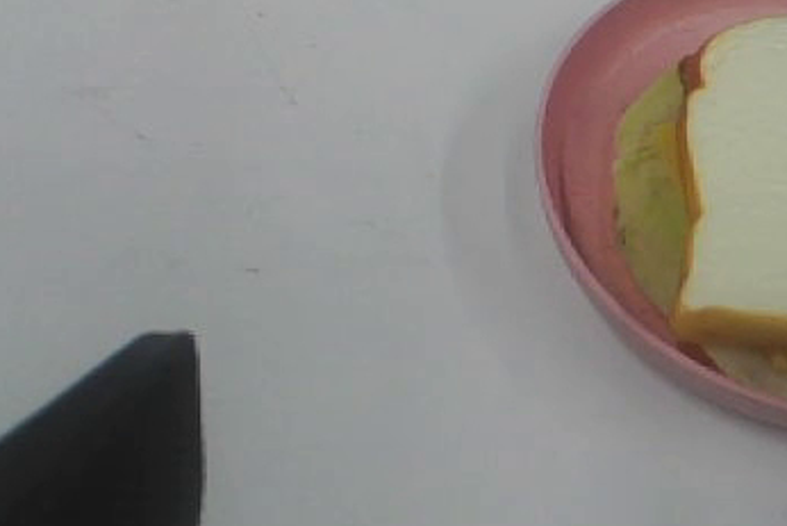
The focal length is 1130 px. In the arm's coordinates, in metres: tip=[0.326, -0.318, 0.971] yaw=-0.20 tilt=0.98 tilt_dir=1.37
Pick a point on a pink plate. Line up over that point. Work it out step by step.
Pink plate: at (592, 92)
Spot straight below the gripper: below the image
Error right in the image ≈ 0.032 m
Error up in the image ≈ 0.220 m
Image right, in the arm's axes = (cos(yaw), sin(yaw)) = (cos(-0.20), sin(-0.20)) = (0.980, -0.199)
Image up, in the arm's axes = (-sin(yaw), cos(yaw)) = (0.199, 0.980)
Move = error right × image right + error up × image up = 0.032 × (0.980, -0.199) + 0.220 × (0.199, 0.980) = (0.075, 0.209) m
Target = tip + move = (0.326, -0.318) + (0.075, 0.209) = (0.401, -0.109) m
Length of the move = √(0.075² + 0.209²) = 0.222 m
Already lined up (within 0.02 m)? 0.222 ≥ 0.02, so no
